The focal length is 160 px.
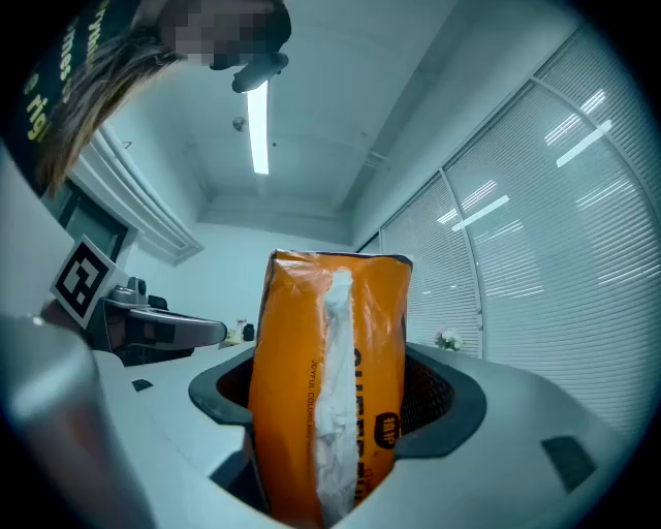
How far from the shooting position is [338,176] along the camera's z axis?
8.703 feet

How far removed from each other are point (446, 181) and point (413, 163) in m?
0.638

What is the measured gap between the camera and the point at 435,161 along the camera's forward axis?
120.6 cm

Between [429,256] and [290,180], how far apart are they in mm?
2698

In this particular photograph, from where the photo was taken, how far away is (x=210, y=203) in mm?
2661

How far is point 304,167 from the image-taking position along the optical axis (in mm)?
2465

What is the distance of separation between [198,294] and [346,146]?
10.974 ft

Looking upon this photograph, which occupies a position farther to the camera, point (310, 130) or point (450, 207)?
point (310, 130)

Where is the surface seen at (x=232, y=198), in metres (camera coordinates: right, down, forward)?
(-2.089, -1.390, 2.819)

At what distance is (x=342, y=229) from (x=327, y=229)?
0.323 metres

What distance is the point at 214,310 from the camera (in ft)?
6.890

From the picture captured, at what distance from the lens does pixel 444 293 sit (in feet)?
3.436

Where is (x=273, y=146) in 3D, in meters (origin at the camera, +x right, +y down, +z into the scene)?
(-0.923, -1.857, 2.010)

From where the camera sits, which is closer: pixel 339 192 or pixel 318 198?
pixel 339 192

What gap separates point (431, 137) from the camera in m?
1.233

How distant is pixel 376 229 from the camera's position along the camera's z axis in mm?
2250

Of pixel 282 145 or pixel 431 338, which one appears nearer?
pixel 431 338
